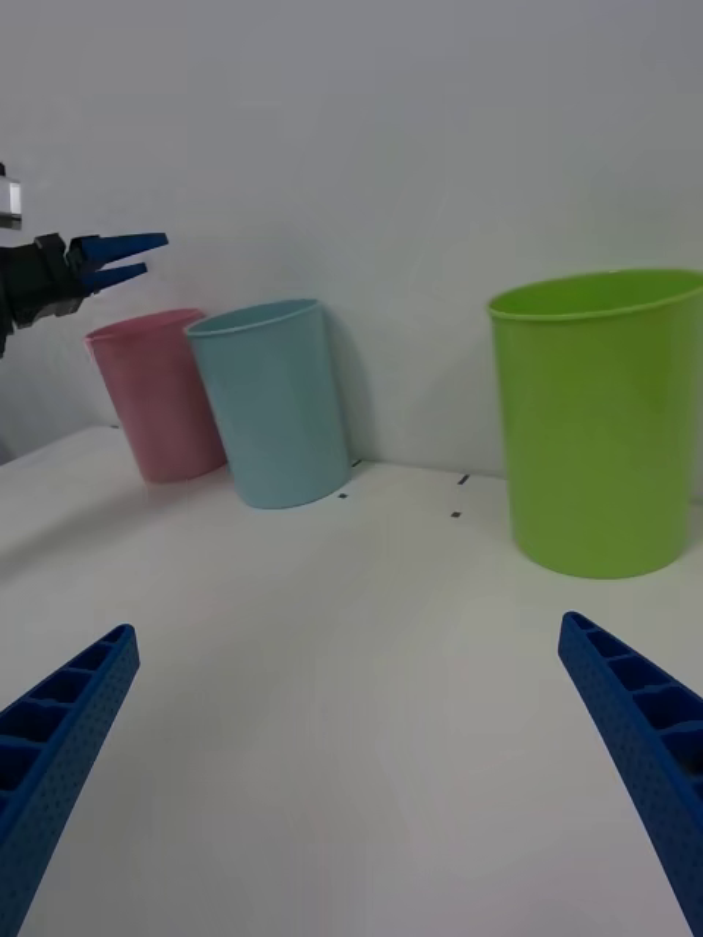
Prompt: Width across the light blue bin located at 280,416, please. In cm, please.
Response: 14.7

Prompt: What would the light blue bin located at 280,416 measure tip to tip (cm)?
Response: 25.3

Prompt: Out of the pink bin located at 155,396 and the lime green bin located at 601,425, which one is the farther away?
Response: pink bin

